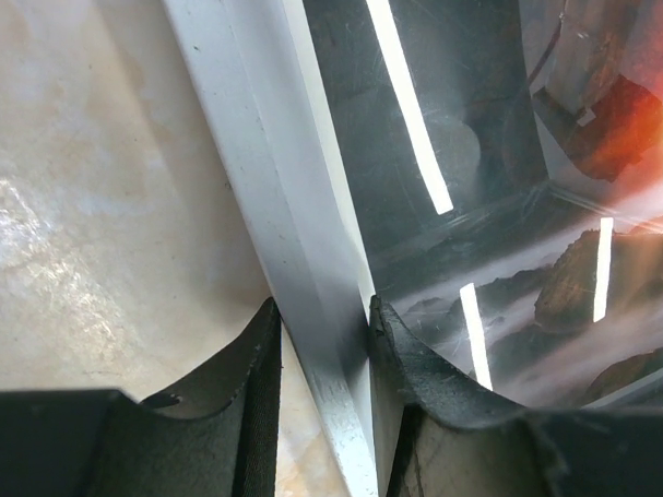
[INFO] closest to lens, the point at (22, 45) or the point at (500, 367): The point at (22, 45).
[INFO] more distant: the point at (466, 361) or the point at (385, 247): The point at (466, 361).
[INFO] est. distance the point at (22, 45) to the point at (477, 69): 11.7 centimetres.
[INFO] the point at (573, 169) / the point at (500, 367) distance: 8.4 centimetres.
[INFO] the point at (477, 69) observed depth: 13.7 centimetres.
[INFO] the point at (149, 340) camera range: 14.5 centimetres.
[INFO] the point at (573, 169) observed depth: 16.4 centimetres.
